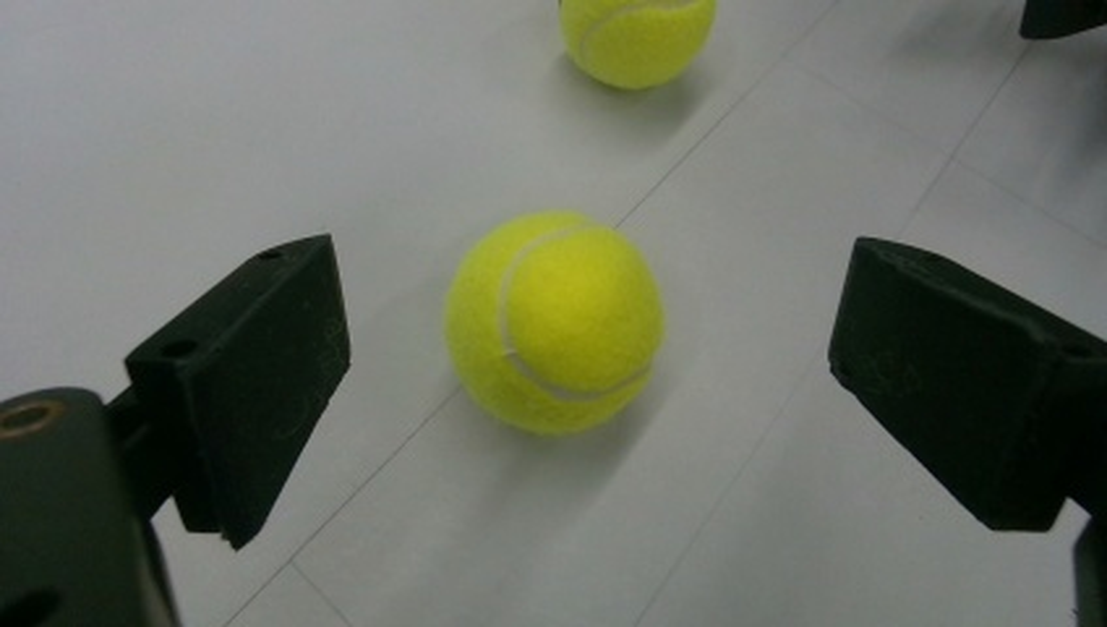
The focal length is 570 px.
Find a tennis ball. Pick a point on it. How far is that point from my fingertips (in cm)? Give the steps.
Where the fingertips would meet: at (578, 289), depth ≈ 10.8 cm
Tennis ball: at (554, 320), depth ≈ 14.5 cm
Forward = object depth − fingertip depth = 14.5 − 10.8 = 3.7 cm
Right of the fingertips ≈ -0.4 cm
Down from the fingertips ≈ 0.6 cm
Distance = √(forward² + right² + down²) = √(3.7² + (-0.4)² + 0.6²) = 3.8 cm
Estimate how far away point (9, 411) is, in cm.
6.1
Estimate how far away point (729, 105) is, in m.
0.267
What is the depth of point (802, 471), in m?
0.195
